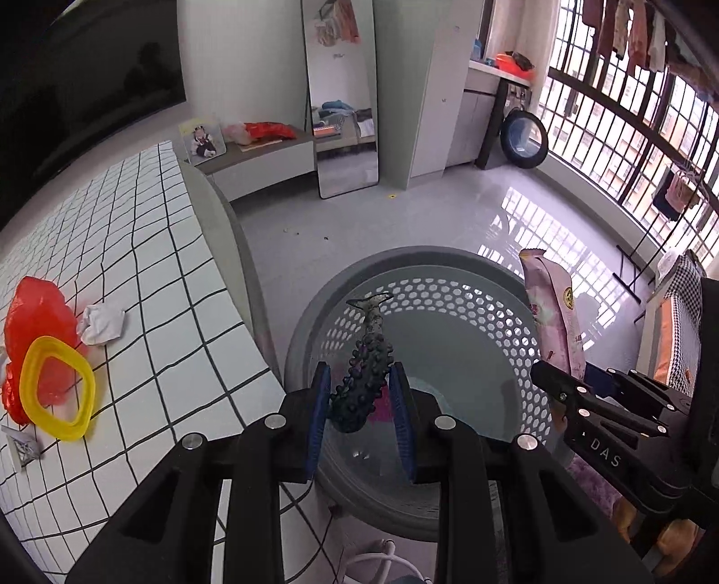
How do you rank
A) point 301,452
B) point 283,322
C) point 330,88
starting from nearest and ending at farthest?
point 301,452 < point 283,322 < point 330,88

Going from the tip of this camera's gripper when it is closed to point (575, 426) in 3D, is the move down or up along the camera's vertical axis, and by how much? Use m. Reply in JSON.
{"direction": "down", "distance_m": 0.025}

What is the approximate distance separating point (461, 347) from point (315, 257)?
984mm

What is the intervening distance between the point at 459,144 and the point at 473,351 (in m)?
1.897

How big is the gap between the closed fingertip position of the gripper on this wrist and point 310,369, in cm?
8.2

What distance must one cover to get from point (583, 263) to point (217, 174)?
225.3 cm

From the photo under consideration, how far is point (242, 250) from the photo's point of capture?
0.761 ft

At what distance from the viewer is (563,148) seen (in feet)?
6.167

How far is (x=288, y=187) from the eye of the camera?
156.2 cm

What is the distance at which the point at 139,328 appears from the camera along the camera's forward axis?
16.6cm

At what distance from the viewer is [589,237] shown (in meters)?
1.645

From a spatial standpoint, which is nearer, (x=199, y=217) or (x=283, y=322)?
(x=199, y=217)

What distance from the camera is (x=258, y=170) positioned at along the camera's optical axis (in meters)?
1.160

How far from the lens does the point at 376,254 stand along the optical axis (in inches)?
10.24

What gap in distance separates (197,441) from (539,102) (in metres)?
3.037

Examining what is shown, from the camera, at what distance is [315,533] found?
4.56 inches

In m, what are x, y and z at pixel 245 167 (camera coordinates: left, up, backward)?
(0.536, 0.626, -1.107)

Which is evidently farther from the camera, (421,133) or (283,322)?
(421,133)

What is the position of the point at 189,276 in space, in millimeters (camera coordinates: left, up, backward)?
(142, 20, -198)

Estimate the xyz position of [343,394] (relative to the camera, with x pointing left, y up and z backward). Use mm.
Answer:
(7, -43, -122)

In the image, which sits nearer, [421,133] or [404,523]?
[404,523]

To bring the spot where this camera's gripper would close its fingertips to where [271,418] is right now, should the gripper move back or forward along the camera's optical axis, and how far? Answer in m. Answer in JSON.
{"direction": "back", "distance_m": 0.055}

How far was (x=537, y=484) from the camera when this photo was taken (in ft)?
0.149

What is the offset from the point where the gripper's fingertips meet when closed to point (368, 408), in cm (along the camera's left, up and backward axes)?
(-0.4, -1.4, 1.1)

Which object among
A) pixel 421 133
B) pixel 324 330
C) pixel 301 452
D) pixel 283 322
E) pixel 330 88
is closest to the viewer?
pixel 301 452

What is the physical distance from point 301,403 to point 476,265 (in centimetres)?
24.1

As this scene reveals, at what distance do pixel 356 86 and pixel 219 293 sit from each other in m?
1.509
